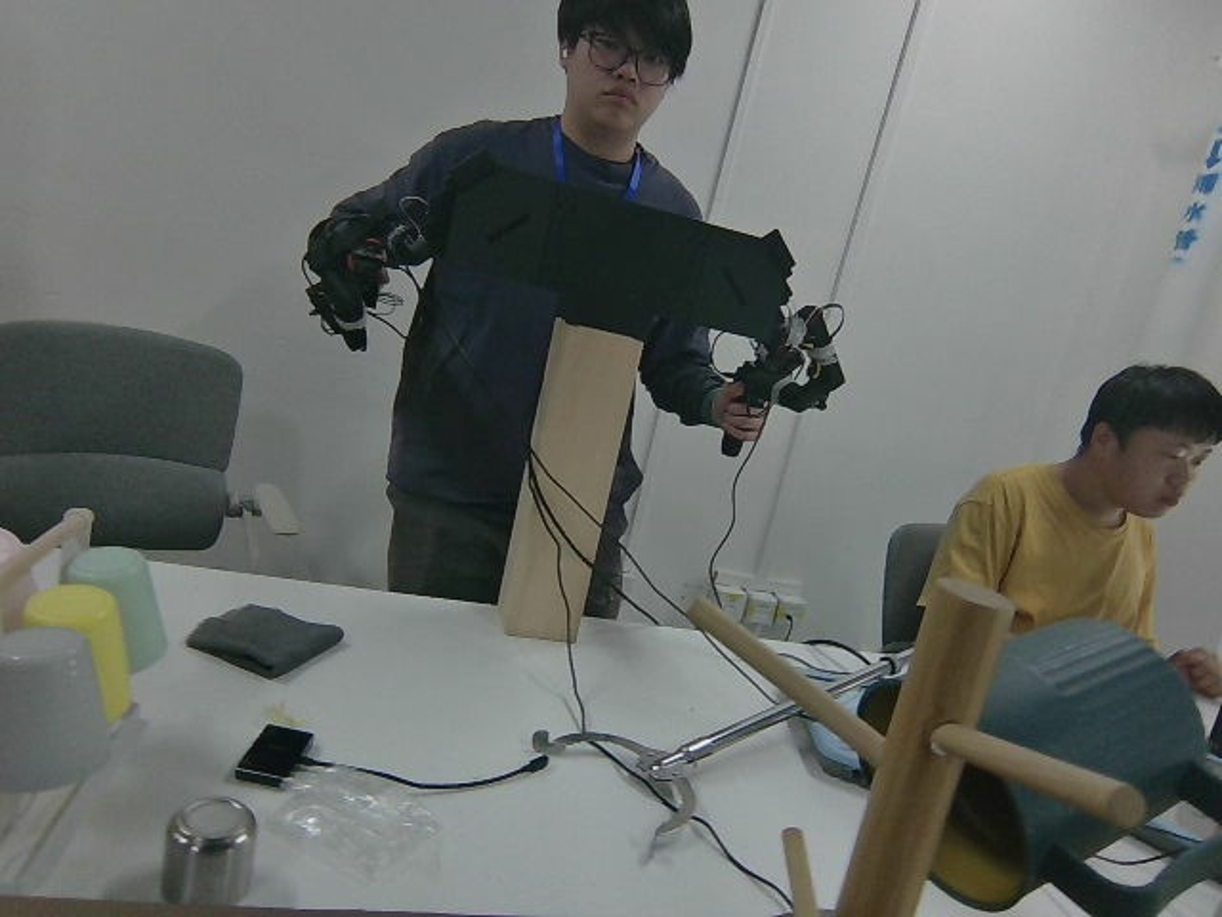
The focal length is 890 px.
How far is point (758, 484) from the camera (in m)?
2.695
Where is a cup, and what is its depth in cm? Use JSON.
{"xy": [111, 568], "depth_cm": 68.5}
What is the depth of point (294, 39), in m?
2.111
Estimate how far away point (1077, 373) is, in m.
2.838
